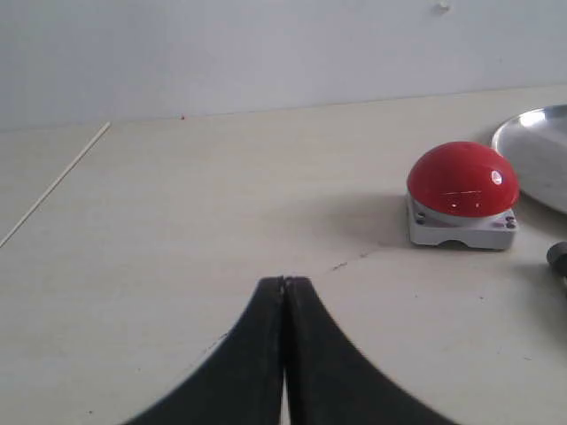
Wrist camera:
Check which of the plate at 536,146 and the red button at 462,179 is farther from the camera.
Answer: That's the plate.
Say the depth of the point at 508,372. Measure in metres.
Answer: Maybe 0.283 metres.
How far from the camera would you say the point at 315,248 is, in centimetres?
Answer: Approximately 40.2 centimetres.
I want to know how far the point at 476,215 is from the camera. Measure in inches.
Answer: I'd say 14.1 inches.
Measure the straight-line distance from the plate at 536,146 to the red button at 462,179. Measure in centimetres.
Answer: roughly 19.8 centimetres
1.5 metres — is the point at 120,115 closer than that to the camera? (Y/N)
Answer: Y
